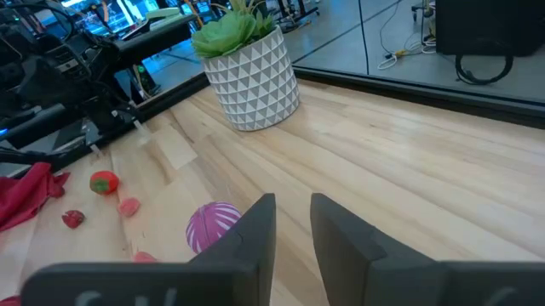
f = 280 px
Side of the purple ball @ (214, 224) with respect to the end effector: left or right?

Left

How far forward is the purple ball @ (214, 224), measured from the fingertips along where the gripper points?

11.7 centimeters

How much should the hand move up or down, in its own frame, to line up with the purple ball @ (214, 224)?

Down: 9.3 centimeters

